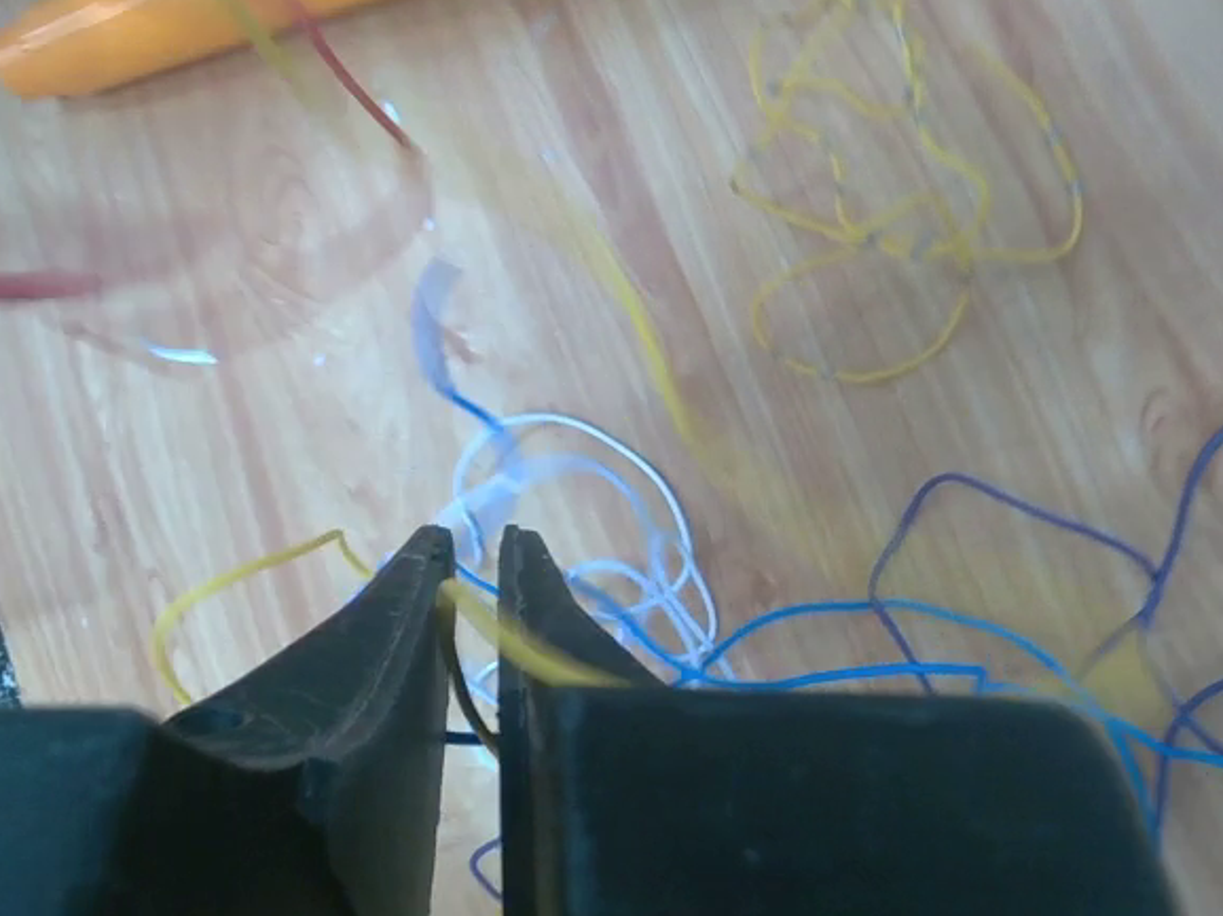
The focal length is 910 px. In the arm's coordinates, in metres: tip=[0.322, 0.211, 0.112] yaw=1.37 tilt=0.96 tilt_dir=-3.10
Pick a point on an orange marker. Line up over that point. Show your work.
Orange marker: at (134, 22)
Where the gripper would land: (611, 527)
Gap right in the picture ≈ -0.140 m
Gap up in the picture ≈ 0.154 m
Picture right, in the arm's axes = (cos(yaw), sin(yaw)) = (cos(1.37), sin(1.37)) = (0.199, 0.980)
Picture up, in the arm's axes = (-sin(yaw), cos(yaw)) = (-0.980, 0.199)
Move = gap right * picture right + gap up * picture up = -0.140 * (0.199, 0.980) + 0.154 * (-0.980, 0.199) = (-0.179, -0.107) m
Target = tip + move = (0.322, 0.211) + (-0.179, -0.107) = (0.143, 0.104) m
Distance to move = sqrt((-0.179)^2 + (-0.107)^2) = 0.209 m
Already lined up (within 0.02 m)? 0.209 >= 0.02, so no
